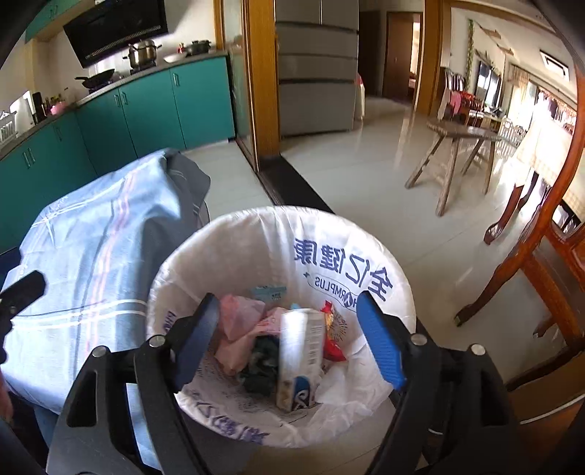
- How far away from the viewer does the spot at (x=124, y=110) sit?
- From the viewpoint of this photo, the spot at (x=124, y=110) is 113 cm away.
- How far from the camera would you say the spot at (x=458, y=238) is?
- The spot at (x=458, y=238) lies at roughly 92 cm from the camera.
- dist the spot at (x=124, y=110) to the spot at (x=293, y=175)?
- A straight line from the spot at (x=124, y=110) to the spot at (x=293, y=175) would be 139 cm long.
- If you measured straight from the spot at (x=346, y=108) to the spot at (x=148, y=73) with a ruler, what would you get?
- The vector from the spot at (x=346, y=108) to the spot at (x=148, y=73) has a length of 164 cm.
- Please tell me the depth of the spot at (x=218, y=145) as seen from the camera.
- Judging by eye, the spot at (x=218, y=145) is 171 cm from the camera.
